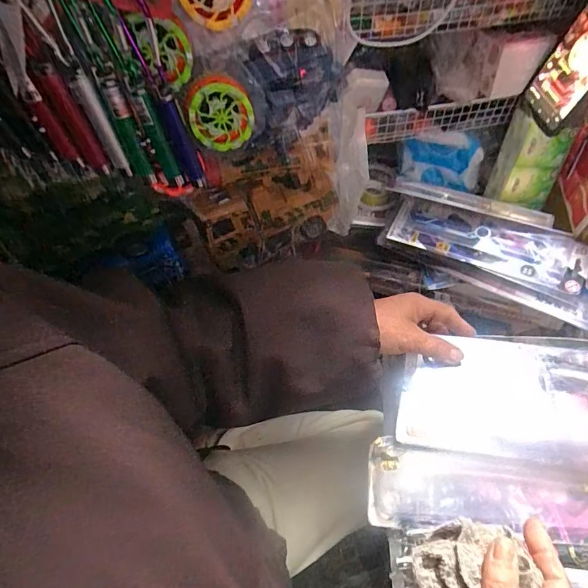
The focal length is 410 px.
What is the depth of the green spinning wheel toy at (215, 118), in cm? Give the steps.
Endpoints: (218, 74), (218, 153)
True size ≈ 5.3 cm
Size in pixels = 153 - 74 = 79 px
Depth = focal length × true size / size in pixels = 410 × 5.3 / 79 = 27.5 cm
